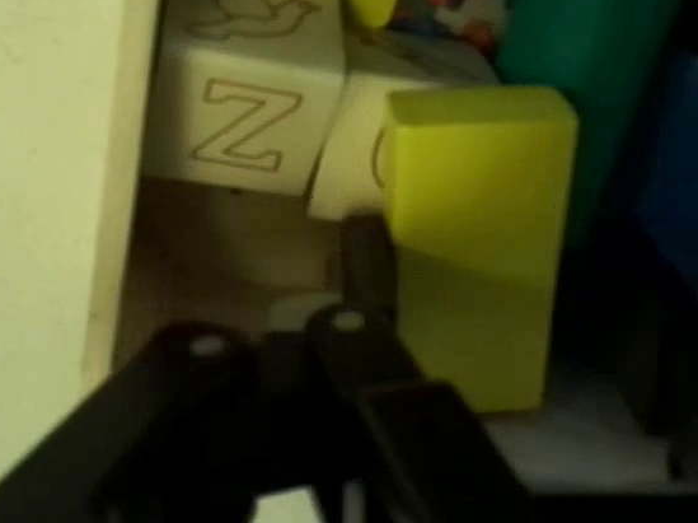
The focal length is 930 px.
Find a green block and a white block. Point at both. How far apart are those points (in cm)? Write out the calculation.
Green block: pixel (596, 12), depth ≈ 16.0 cm
White block: pixel (248, 103), depth ≈ 15.1 cm
Difference across the image ≈ 6.1 cm
Depth difference = 16.0 - 15.1 = 0.9 cm
Straight-line distance = √(difference across the image² + depth difference²) = √(6.1² + 0.9²) = 6.2 cm
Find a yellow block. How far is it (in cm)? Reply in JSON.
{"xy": [472, 228], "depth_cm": 15.4}
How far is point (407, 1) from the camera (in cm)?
18.0
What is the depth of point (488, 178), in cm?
15.1
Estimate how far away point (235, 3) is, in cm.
15.5
